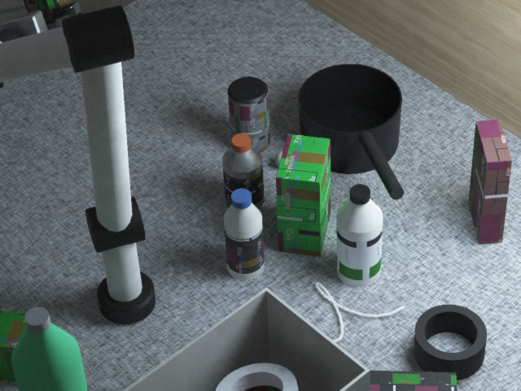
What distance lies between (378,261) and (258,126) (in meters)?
0.34

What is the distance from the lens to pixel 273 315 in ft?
6.73

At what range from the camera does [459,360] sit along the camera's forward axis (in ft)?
6.85

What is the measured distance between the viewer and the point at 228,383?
2.01 meters

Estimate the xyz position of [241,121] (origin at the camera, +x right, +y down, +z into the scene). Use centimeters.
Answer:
(-3.1, -12.0, 240.8)

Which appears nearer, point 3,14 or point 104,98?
point 104,98

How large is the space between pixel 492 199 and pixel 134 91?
0.70 meters

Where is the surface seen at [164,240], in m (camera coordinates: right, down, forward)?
(-0.152, 0.072, 2.333)

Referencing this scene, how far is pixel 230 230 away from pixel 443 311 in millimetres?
336

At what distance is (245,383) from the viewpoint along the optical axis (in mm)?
2019

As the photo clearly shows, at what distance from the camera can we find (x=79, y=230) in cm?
235.6

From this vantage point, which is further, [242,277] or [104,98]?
[242,277]

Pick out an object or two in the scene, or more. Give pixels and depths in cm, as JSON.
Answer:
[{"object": "bottle", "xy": [359, 239], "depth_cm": 217.5}]

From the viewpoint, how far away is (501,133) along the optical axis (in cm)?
221.6

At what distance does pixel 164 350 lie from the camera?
217.8 centimetres

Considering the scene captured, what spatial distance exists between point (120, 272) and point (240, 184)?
273 millimetres

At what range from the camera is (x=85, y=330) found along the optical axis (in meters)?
2.21

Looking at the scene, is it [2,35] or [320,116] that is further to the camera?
[320,116]
